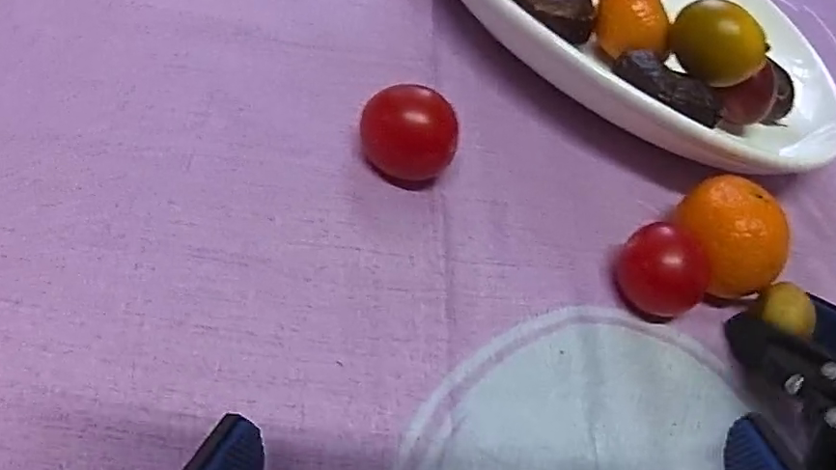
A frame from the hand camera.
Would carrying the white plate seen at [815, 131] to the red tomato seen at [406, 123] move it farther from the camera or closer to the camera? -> Closer
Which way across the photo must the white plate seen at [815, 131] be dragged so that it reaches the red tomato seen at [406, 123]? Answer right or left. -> Left
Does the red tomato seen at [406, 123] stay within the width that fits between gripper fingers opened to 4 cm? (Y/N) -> Y
